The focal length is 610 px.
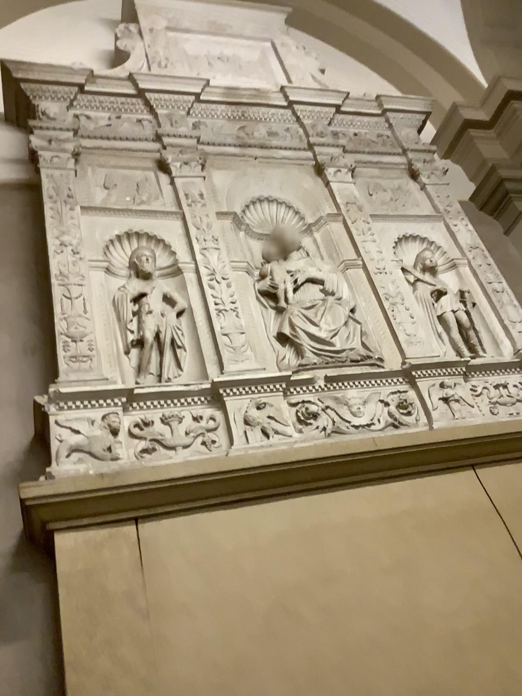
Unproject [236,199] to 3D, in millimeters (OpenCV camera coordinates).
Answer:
(-115, -703, 2881)

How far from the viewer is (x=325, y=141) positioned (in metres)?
3.26

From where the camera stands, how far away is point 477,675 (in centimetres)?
177

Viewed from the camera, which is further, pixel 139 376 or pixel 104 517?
pixel 139 376

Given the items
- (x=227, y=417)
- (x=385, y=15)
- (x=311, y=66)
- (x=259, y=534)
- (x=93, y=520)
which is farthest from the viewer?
(x=385, y=15)

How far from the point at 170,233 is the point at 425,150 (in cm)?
169

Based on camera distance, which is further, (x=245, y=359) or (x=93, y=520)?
(x=245, y=359)

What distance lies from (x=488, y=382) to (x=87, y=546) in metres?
1.69

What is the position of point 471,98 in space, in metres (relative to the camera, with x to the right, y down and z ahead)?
(1.35, -1.60, 3.89)

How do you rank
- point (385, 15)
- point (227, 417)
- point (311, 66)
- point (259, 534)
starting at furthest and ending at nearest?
1. point (385, 15)
2. point (311, 66)
3. point (227, 417)
4. point (259, 534)

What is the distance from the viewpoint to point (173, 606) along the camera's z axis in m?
1.67

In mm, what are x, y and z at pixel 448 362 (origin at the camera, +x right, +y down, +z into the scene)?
(786, 61, 2553)

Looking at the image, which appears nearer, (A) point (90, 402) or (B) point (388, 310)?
(A) point (90, 402)

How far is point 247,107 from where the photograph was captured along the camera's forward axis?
3.23 meters

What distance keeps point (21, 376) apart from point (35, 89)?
1.46m

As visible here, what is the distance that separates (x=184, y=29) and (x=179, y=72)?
1.84 ft

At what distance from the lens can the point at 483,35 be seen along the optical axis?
398 cm

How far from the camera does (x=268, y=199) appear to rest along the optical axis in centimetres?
295

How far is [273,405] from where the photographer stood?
85.6 inches

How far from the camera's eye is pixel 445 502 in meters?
2.09

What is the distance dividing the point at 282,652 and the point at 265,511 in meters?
0.40

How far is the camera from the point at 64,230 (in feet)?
7.88

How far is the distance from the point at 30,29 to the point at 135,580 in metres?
3.24
